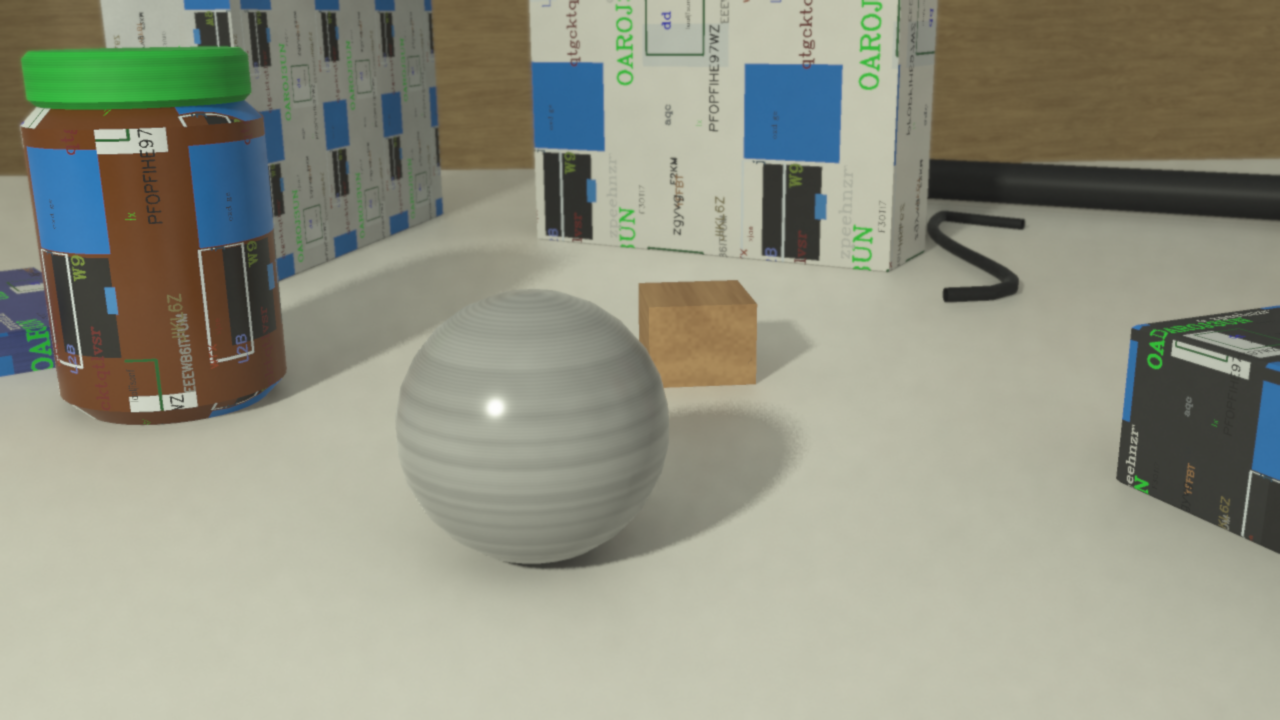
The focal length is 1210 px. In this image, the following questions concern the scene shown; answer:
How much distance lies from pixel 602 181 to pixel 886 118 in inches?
5.95

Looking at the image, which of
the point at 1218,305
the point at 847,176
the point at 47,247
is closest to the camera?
the point at 47,247

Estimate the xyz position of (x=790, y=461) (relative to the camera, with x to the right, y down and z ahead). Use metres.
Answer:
(0.039, 0.026, 0.316)

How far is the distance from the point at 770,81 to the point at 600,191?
0.354 feet

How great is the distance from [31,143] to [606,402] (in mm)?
199

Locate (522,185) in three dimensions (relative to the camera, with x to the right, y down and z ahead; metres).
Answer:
(-0.082, -0.122, 0.850)

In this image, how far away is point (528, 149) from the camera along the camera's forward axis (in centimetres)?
352.9

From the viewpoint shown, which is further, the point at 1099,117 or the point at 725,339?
the point at 1099,117

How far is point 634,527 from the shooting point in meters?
0.28

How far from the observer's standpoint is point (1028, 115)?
4172 millimetres

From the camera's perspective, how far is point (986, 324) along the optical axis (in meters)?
0.45

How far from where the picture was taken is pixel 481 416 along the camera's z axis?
0.23 meters

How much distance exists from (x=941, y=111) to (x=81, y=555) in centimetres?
402.8

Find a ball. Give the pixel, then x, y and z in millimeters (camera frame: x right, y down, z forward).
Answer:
(532, 426), at (-20, 13, 228)

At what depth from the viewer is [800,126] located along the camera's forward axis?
0.55m

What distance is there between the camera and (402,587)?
24.8 cm

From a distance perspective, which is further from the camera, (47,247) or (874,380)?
(874,380)

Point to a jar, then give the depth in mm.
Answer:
(154,231), 331 mm

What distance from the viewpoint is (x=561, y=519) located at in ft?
0.77
